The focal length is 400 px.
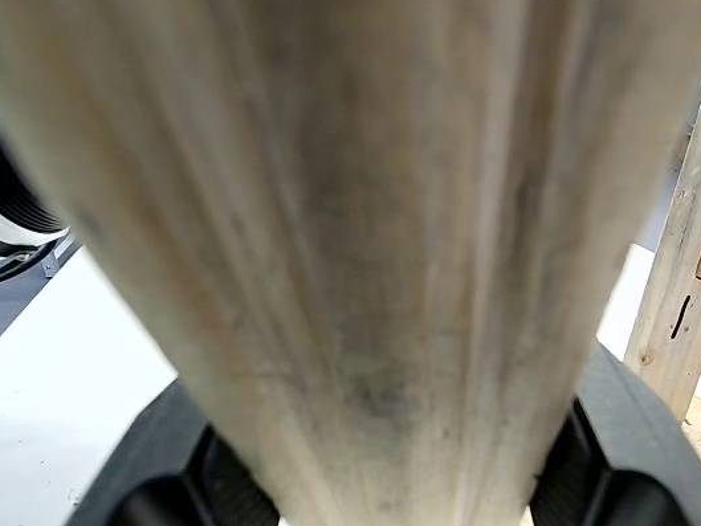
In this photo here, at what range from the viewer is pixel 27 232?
0.247 m

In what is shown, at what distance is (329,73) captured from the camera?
0.046 m

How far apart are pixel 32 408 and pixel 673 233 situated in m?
0.389

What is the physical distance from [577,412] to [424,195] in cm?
4.2

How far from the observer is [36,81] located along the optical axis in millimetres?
50

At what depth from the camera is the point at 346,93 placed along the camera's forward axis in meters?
0.046

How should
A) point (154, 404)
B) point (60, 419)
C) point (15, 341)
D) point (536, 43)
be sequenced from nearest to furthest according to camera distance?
point (536, 43)
point (154, 404)
point (60, 419)
point (15, 341)

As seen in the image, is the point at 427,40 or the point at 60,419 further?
the point at 60,419

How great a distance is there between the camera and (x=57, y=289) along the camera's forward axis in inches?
16.58

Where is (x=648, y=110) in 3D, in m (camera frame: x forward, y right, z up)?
(0.044, 0.035, 0.018)

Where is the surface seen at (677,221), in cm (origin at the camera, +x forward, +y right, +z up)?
(17.9, 15.7, 2.0)

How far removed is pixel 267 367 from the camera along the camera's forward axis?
0.191 ft

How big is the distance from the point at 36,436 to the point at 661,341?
36.4 cm

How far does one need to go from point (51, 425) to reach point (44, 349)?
93 mm

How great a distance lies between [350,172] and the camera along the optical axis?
0.048m

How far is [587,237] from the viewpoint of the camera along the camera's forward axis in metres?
0.048

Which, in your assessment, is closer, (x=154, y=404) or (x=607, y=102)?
(x=607, y=102)

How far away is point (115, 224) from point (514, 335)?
0.053m

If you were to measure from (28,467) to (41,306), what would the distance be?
19.7cm

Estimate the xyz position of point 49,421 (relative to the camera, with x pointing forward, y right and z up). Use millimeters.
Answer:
(270, -186, -99)

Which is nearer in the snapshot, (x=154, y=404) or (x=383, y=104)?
(x=383, y=104)

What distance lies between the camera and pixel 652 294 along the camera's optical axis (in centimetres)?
19.6

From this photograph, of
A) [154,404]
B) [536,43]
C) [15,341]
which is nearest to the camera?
[536,43]
